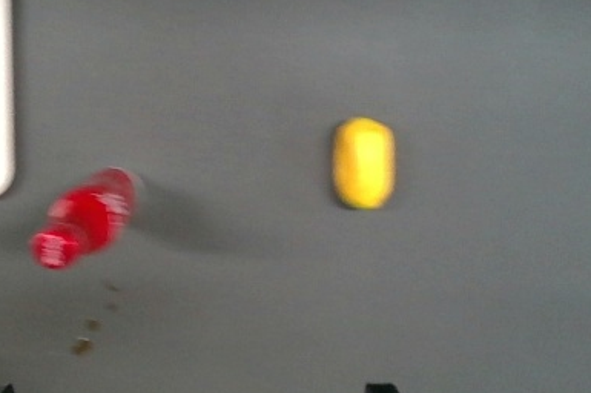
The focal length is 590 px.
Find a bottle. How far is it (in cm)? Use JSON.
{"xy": [88, 218], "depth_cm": 43.2}
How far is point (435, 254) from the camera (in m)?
0.575
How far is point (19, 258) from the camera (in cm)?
58.3
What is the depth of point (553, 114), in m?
0.548
